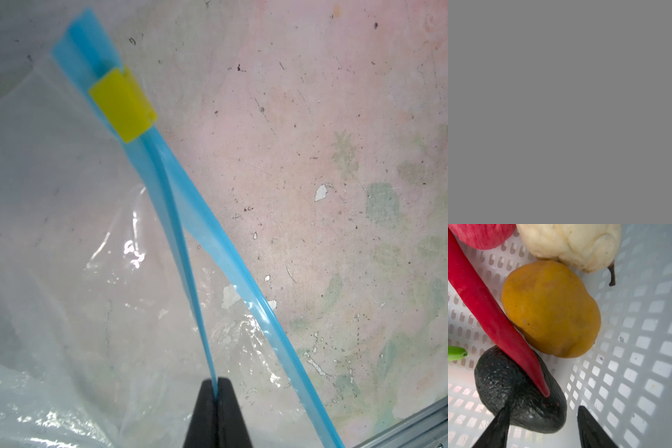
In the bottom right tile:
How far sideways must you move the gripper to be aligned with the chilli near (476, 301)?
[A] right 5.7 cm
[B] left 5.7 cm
[B] left 5.7 cm
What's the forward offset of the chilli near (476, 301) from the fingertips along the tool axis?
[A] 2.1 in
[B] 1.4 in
[A] 2.1 in
